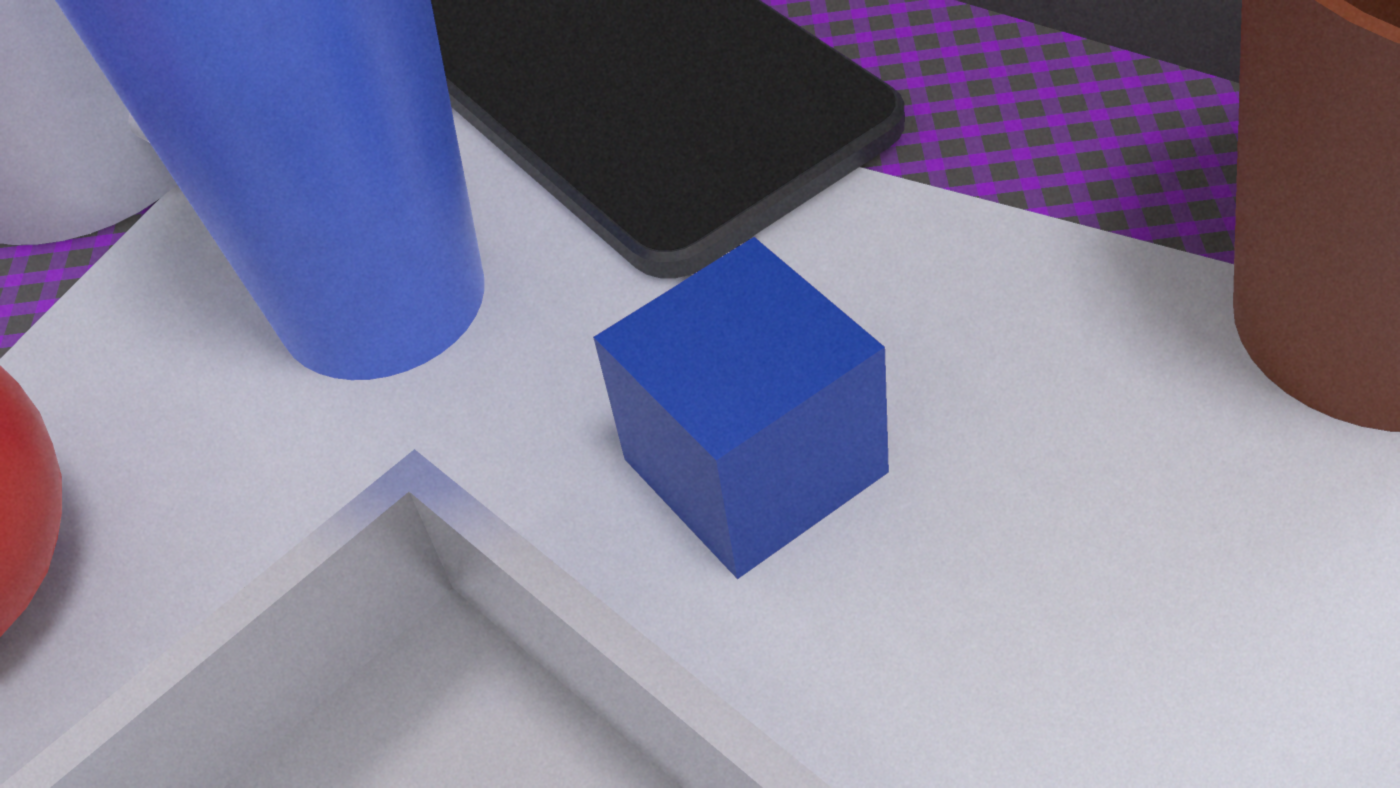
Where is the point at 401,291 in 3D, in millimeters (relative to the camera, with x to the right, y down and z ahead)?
(-59, -20, 297)

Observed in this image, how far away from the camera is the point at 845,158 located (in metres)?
0.33

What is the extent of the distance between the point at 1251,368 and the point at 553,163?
15.5 cm

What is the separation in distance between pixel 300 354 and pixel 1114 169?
18.1 centimetres

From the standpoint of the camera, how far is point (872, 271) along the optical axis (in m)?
0.32

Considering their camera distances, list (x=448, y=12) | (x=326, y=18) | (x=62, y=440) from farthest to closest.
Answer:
(x=448, y=12)
(x=62, y=440)
(x=326, y=18)

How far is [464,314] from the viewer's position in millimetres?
318

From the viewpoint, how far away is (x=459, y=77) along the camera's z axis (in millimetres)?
363

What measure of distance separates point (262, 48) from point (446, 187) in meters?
0.06

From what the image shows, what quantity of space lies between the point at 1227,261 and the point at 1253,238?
0.04 meters

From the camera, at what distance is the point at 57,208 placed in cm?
34.8

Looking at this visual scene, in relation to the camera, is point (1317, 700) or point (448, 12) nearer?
point (1317, 700)

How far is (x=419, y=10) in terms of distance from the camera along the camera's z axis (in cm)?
26.5

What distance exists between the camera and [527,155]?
344 mm

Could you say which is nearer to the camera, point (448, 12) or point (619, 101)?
point (619, 101)

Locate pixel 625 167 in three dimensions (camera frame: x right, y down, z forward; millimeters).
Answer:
(-17, -51, 336)

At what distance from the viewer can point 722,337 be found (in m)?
0.26
